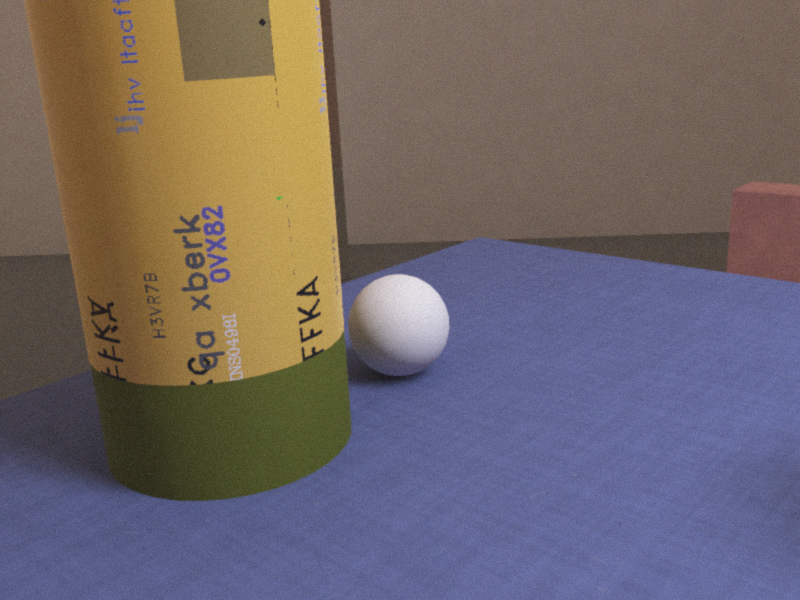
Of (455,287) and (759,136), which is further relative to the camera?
(759,136)

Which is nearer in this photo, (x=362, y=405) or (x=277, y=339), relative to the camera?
(x=277, y=339)

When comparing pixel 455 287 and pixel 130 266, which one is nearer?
pixel 130 266

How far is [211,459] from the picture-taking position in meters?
0.252

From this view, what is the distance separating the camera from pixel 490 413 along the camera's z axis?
1.003 ft

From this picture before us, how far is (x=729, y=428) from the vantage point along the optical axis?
0.285 metres

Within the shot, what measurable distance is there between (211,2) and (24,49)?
375.4 cm

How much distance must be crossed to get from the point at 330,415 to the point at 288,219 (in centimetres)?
7.1

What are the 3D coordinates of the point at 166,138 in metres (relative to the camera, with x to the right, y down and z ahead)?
(-0.064, -0.044, 0.222)

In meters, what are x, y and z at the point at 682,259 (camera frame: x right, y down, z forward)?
(1.092, -0.157, 3.123)

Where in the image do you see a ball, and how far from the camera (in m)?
(398, 325), 0.321 m

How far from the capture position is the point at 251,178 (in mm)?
233

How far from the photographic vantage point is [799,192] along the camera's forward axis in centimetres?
187.4

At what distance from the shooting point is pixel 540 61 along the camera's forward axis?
10.967ft

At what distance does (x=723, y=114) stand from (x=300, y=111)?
347.7 centimetres

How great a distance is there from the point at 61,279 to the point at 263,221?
3367mm

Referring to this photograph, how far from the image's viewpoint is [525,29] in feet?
10.855

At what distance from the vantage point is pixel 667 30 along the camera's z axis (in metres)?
3.271
